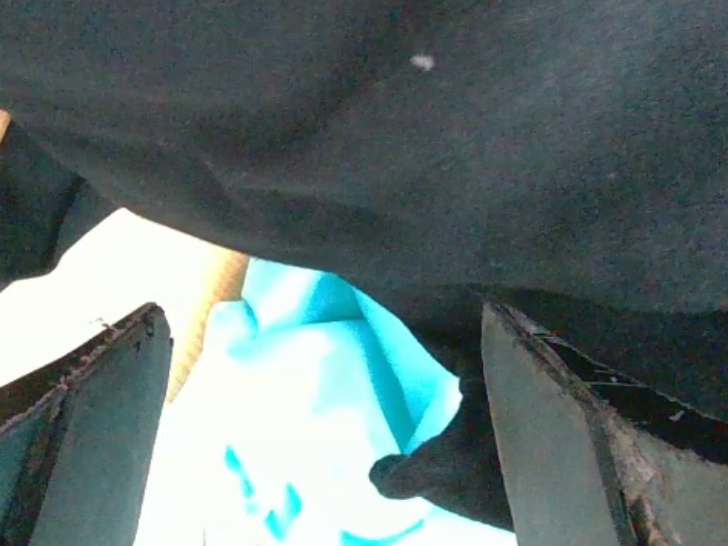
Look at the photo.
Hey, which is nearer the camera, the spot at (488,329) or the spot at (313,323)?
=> spot at (488,329)
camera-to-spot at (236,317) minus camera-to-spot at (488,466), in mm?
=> 84
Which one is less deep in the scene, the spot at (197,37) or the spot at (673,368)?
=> spot at (197,37)
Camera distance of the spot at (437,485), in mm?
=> 154
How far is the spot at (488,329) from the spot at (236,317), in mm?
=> 112
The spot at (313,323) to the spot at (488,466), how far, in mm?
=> 113
